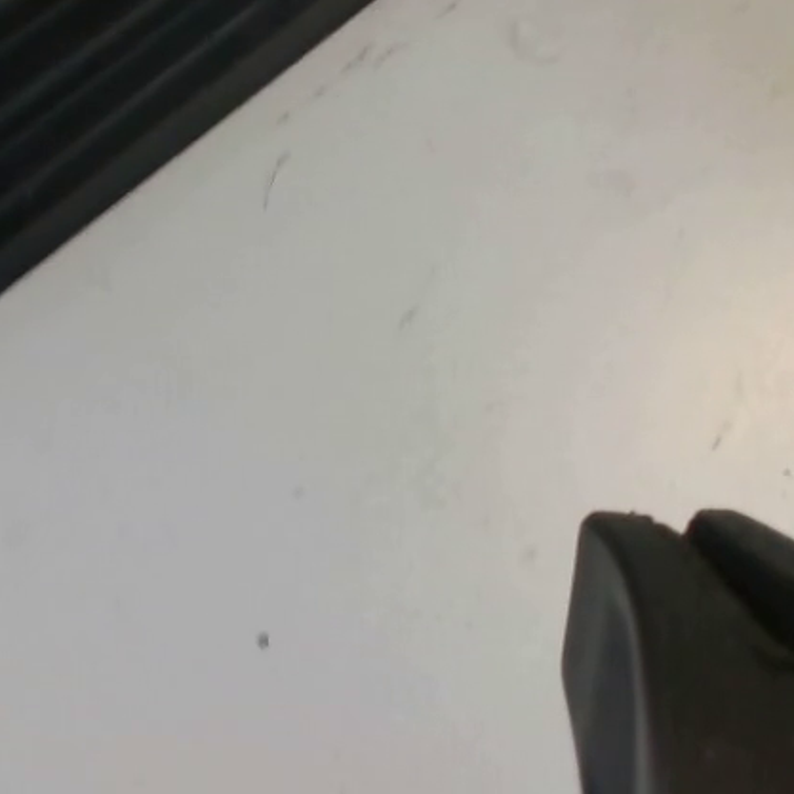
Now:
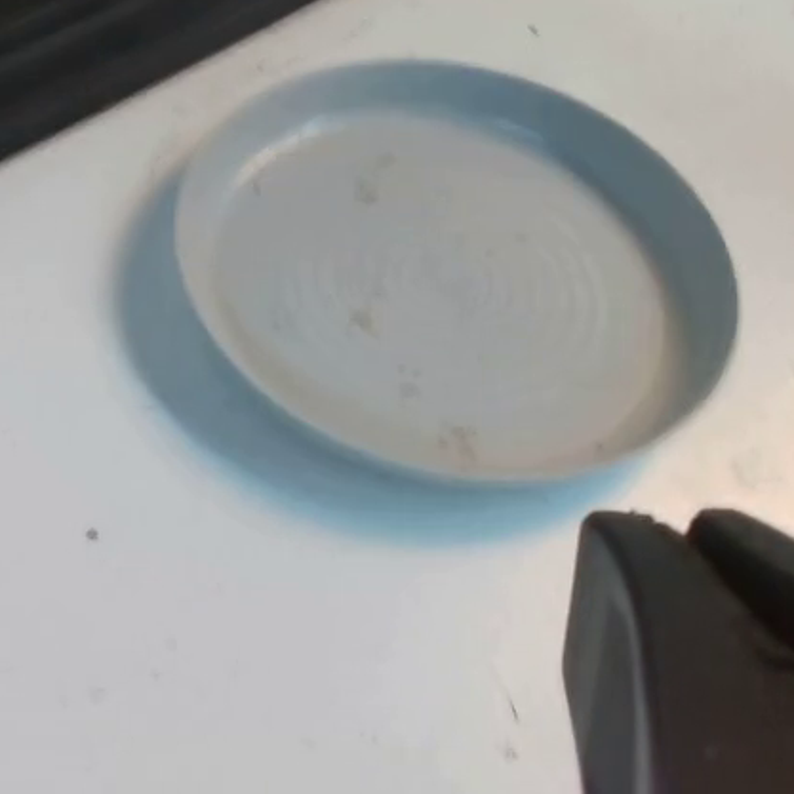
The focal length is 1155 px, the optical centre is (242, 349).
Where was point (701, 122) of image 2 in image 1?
out of view
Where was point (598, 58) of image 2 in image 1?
[713, 22]
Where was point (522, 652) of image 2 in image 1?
hidden
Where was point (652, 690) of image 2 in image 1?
on the gripper
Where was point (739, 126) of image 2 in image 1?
out of view
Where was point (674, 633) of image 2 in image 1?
on the gripper
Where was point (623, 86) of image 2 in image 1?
[741, 57]
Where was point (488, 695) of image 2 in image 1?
hidden
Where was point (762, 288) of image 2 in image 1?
out of view
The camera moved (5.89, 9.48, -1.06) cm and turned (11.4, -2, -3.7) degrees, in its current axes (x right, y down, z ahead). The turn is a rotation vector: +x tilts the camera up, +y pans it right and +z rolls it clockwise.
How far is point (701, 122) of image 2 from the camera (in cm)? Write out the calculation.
In image 1: out of view, so can't triangulate
Estimated depth ≈ 44.6 cm
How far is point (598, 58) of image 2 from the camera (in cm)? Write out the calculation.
In image 1: (713, 22)
Lens distortion: small
With the camera's turn undone = (713, 22) rotated by (-11.4, 2, 3.7) degrees = (757, 288)
Parallax in y = 288 - 58 = 230 px
Pixels from centre = 288 - 349 = -61 px
Depth = (focal length * move down - pixels from centre * move ahead) / parallax = (1155 * 9.48 - (-61) * (-1.06)) / 230 = (10949.4 - 64.66) / 230 = 10884.74 / 230 = 47.3 cm
